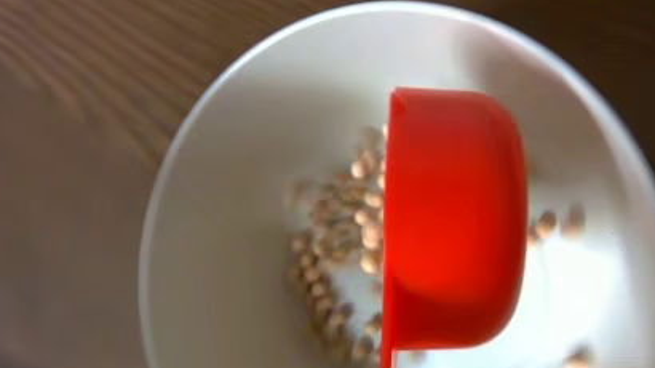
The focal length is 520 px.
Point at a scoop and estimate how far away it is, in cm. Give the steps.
Location: (456, 216)
Edge pixels: (384, 264), (523, 267)
Apparent size = sqrt((523 - 384)**2 + (267 - 264)**2) = 139 px
Real size ~ 2.8 cm
Distance = focal length * real size / apparent size = 520 * 2.8 / 139 = 10.5 cm
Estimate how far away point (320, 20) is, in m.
0.143
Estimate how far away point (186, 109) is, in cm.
30.8
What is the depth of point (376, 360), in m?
0.215
